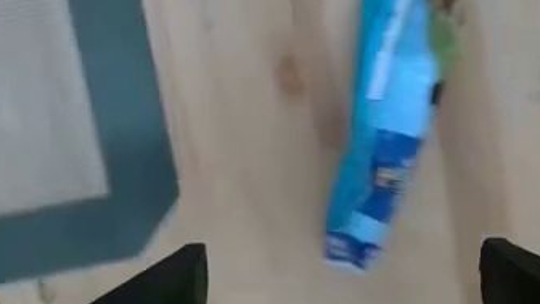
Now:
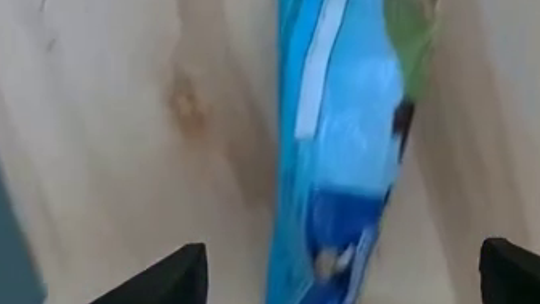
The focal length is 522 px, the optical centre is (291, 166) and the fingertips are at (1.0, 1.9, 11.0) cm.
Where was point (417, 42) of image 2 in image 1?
[447, 50]
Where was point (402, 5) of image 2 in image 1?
[439, 27]
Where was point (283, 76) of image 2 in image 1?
[361, 62]
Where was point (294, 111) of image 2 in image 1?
[367, 84]
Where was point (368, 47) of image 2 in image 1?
[415, 50]
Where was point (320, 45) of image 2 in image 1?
[385, 45]
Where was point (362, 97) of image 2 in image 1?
[409, 80]
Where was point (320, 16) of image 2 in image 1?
[387, 28]
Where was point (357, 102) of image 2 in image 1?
[405, 82]
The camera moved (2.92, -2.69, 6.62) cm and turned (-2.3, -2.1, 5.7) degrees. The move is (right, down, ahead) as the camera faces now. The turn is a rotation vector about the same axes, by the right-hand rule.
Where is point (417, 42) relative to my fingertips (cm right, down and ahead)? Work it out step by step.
In image 1: (447, 50)
Lens distortion: small
Corrected for the turn = (447, 50) rotated by (2.3, 2.1, -5.7) degrees = (456, 10)
Shift in x = 456 - 417 = 39 px
Pixels from centre = 456 - 291 = 165 px
Depth = (focal length * move right - pixels from centre * move ahead) / shift = (522 * 2.92 - 165 * 6.62) / 39 = (1524.24 - 1092.3) / 39 = 431.94 / 39 = 11.1 cm
Right of the camera = (x - centre x) * depth / focal length = (417 - 291) * 11.1 / 522 = 2.7 cm
Down from the camera = (y - centre y) * depth / focal length = (42 - 166) * 11.1 / 522 = -2.6 cm
From the fingertips = (right, down, depth) - fingertips = (2.7, -2.6, 11.1) - (1.0, 1.9, 11.0) = (1.7, -4.5, 0.1) cm
Would the fingertips close on that exact spot? no
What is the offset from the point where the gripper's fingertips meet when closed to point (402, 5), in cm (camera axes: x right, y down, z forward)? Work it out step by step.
In image 1: (439, 27)
Lens distortion: small
Corrected for the turn = (439, 27) rotated by (2.3, 2.1, -5.7) degrees = (446, -13)
Shift in x = 446 - 402 = 44 px
Pixels from centre = 446 - 291 = 155 px
Depth = (focal length * move right - pixels from centre * move ahead) / shift = (522 * 2.92 - 155 * 6.62) / 44 = (1524.24 - 1026.1) / 44 = 498.14 / 44 = 11.3 cm
Right of the camera = (x - centre x) * depth / focal length = (402 - 291) * 11.3 / 522 = 2.4 cm
Down from the camera = (y - centre y) * depth / focal length = (5 - 166) * 11.3 / 522 = -3.5 cm
From the fingertips = (right, down, depth) - fingertips = (2.4, -3.5, 11.3) - (1.0, 1.9, 11.0) = (1.4, -5.4, 0.3) cm
Would the fingertips close on that exact spot? no
